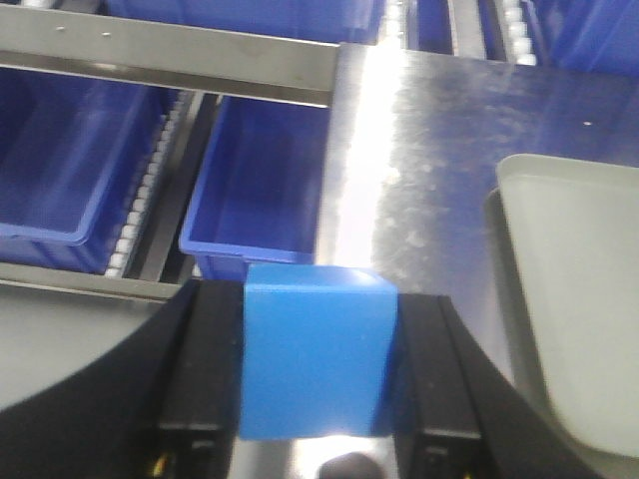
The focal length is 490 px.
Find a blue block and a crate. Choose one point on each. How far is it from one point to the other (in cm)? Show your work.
Blue block: at (318, 321), depth ≈ 10.4 cm
Crate: at (254, 207), depth ≈ 107.0 cm
Offset across the image ≈ 13.6 cm
Depth offset = 107.0 − 10.4 = 96.6 cm
Straight-line distance = √(offset across the image² + depth offset²) = √(13.6² + 96.6²) = 97.6 cm
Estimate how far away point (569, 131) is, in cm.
47.3
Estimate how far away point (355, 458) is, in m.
0.277
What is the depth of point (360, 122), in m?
0.460
